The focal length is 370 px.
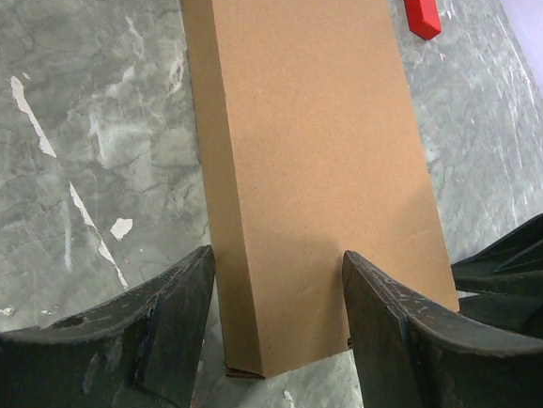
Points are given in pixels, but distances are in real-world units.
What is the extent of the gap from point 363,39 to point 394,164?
0.07m

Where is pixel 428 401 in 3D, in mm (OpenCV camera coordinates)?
(29, 36, 65)

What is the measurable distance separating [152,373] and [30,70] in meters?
0.12

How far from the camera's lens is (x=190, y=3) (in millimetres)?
172

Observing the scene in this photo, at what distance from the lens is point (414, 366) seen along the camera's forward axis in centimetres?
7.0

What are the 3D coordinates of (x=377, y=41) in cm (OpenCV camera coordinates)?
(5.9, -9.1, 20.6)

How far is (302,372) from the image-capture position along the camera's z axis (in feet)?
0.54

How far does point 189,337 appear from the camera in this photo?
0.368 feet

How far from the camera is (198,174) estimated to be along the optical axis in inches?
6.39

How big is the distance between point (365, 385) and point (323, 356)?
0.098 feet

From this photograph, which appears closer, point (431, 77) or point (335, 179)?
point (335, 179)

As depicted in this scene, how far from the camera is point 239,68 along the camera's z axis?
5.89 inches

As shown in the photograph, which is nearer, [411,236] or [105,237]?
[105,237]

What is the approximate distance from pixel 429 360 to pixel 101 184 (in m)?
0.12

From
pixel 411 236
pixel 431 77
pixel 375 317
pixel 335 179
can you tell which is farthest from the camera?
pixel 431 77

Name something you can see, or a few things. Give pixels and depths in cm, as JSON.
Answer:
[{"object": "plain brown slab", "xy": [320, 155], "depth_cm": 16.1}]

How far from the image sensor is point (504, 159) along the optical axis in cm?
36.5

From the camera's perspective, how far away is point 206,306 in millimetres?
135
